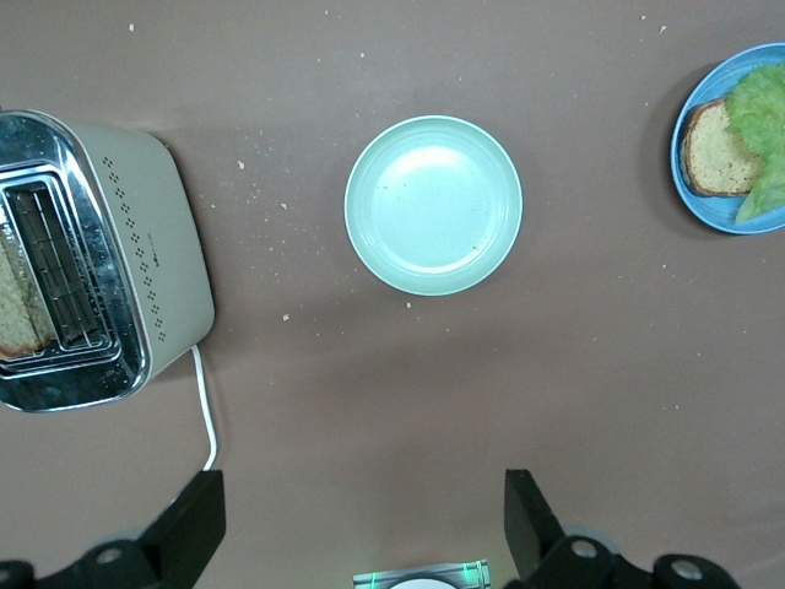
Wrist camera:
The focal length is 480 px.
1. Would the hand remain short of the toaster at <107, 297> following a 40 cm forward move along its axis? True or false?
false
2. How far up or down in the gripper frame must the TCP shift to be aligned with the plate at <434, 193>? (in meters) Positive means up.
0.150
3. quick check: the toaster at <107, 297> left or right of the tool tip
left
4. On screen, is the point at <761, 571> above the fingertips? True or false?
false
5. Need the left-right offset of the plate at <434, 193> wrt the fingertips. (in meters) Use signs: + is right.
0.054
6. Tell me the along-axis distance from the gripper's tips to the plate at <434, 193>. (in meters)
0.395
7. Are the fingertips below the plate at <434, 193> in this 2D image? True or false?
true
